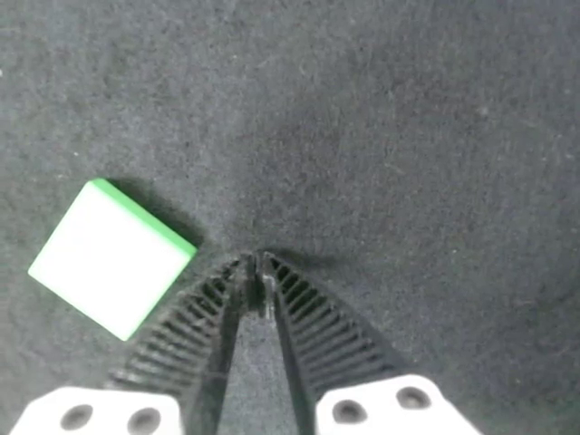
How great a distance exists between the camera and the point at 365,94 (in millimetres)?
113

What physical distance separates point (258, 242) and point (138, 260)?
0.114 ft

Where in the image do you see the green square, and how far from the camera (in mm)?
[110, 259], 118 mm

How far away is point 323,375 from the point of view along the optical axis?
8.1cm

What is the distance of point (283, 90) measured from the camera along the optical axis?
0.372 feet

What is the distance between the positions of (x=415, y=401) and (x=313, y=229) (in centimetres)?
5.6

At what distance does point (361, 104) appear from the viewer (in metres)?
0.113

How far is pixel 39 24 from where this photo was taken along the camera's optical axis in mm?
115

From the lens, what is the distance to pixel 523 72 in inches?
4.30

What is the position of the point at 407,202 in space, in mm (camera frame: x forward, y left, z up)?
(118, -35, 2)

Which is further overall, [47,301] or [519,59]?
[47,301]

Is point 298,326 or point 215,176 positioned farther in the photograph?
point 215,176

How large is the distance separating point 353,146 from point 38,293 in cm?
10.9

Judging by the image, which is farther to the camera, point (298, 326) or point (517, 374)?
point (517, 374)

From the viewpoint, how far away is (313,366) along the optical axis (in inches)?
3.26

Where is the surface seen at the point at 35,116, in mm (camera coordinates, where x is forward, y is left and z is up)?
(120, 72, 27)

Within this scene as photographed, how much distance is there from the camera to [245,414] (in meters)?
0.134

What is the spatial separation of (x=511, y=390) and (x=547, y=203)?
0.192 feet
